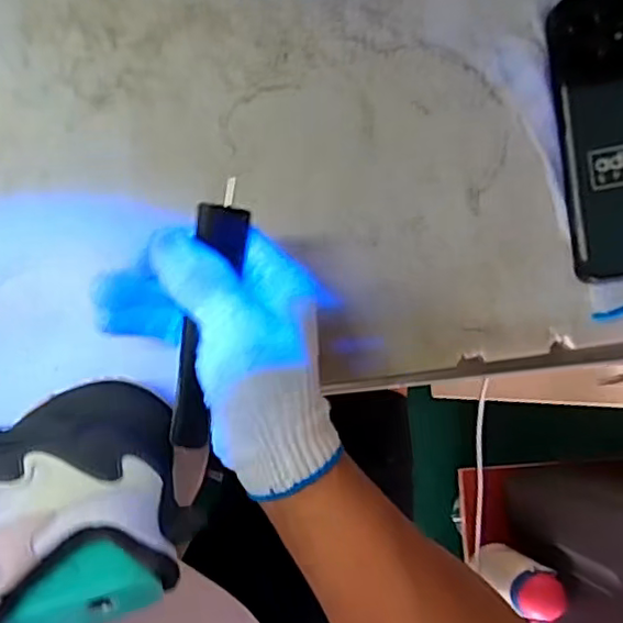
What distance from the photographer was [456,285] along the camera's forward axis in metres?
0.438

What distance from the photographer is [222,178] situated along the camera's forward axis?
421 mm

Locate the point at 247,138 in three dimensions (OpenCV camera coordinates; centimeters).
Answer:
(-4.2, -10.3, 42.6)

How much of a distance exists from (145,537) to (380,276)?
220 mm

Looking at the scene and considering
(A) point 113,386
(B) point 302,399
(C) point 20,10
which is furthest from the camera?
(C) point 20,10

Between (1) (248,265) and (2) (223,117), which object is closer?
(1) (248,265)

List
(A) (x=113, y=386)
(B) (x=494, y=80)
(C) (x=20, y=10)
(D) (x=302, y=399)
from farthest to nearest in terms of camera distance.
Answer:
(B) (x=494, y=80)
(C) (x=20, y=10)
(A) (x=113, y=386)
(D) (x=302, y=399)

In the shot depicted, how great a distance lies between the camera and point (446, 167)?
447mm

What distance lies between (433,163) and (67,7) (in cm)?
24.3

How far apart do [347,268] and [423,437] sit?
0.743 meters

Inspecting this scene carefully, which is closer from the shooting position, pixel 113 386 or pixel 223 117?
pixel 113 386

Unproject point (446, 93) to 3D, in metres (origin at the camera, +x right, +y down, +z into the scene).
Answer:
(0.078, -0.129, 0.451)

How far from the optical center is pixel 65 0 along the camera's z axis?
41.6 centimetres

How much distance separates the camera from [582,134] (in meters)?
0.444

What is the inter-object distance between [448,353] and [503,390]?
39.8 centimetres

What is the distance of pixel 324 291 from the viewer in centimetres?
42.1

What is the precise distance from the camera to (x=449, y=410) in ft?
3.609

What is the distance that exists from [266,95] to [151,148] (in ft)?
0.254

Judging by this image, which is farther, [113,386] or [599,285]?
[599,285]

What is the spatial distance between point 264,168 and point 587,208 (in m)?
0.193

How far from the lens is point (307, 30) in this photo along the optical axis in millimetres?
438

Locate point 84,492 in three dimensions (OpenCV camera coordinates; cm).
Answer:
(-11.5, 9.2, 31.3)

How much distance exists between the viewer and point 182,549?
0.627 meters
